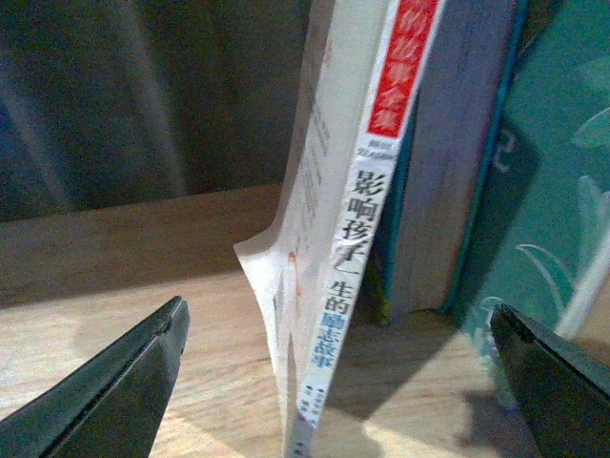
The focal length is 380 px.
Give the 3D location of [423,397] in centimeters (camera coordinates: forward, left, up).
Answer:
(18.7, -5.9, -8.1)

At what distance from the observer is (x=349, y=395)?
0.629 feet

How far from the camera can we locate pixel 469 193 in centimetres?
17.6

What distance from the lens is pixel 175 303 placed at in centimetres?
9.4

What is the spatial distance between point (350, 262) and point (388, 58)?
0.146ft

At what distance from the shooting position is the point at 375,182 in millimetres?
78

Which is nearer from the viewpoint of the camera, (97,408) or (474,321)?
(97,408)

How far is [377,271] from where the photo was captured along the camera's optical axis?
209 millimetres

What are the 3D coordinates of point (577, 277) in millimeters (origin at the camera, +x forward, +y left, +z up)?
(129, -94, -15)

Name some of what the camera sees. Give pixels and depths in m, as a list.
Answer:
- teal book (549, 171): 0.134 m
- grey book (449, 182): 0.172 m

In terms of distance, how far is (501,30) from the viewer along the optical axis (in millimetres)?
136

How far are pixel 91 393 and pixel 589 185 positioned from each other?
0.144 m

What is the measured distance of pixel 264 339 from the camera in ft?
0.745

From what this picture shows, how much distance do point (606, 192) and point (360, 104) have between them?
0.090 meters

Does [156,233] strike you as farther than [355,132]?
Yes

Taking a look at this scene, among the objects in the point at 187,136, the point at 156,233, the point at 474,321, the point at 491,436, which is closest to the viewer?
the point at 491,436

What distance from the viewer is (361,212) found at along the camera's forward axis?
0.082 metres

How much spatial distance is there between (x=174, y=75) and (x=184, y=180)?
0.119 m
